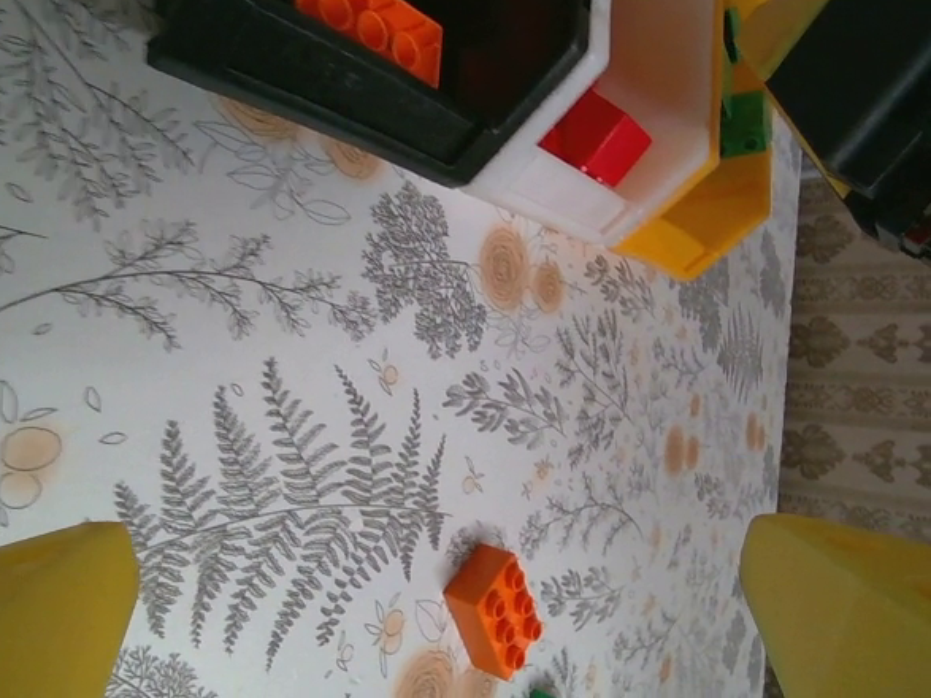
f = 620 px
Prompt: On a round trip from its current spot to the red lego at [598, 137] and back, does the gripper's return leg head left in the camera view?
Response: yes

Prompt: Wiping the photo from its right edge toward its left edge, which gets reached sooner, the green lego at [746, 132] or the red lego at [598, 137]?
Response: the green lego

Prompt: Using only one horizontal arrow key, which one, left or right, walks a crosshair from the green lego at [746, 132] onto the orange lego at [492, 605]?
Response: left

